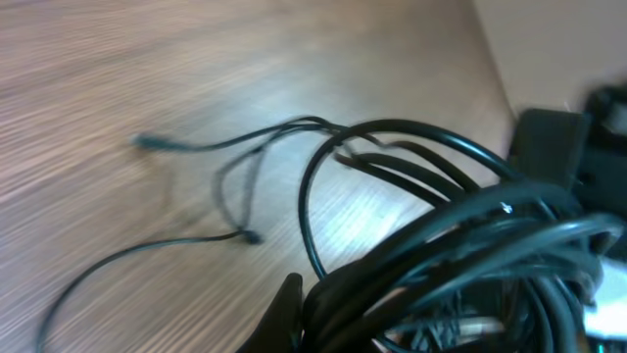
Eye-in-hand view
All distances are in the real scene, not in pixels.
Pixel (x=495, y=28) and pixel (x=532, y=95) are 17.8cm apart.
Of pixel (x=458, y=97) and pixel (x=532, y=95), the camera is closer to pixel (x=458, y=97).
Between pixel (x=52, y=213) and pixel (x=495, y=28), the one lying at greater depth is pixel (x=495, y=28).
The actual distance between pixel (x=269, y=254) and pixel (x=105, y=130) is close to 16.3cm.
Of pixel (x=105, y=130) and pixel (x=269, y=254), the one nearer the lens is pixel (x=105, y=130).
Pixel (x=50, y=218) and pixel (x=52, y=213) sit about 0.3cm from each other.
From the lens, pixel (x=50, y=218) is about 19.4cm away.
